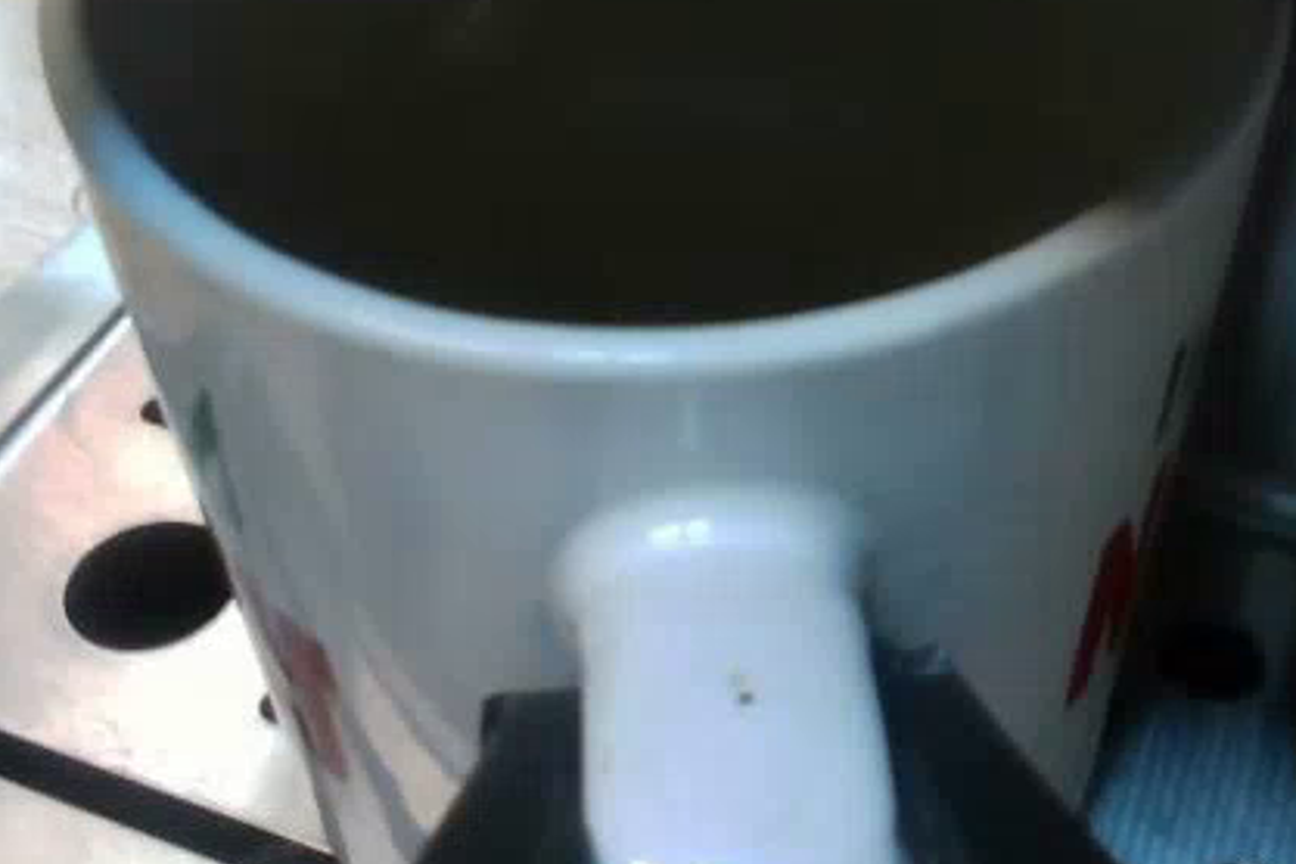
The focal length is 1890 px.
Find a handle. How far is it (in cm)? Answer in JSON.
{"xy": [735, 762], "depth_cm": 9.6}
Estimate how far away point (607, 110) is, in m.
0.17
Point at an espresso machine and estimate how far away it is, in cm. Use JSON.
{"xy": [10, 840], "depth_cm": 19.1}
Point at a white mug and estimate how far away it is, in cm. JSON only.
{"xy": [464, 505], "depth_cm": 11.2}
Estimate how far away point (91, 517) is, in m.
0.22
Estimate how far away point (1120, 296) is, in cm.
11.6
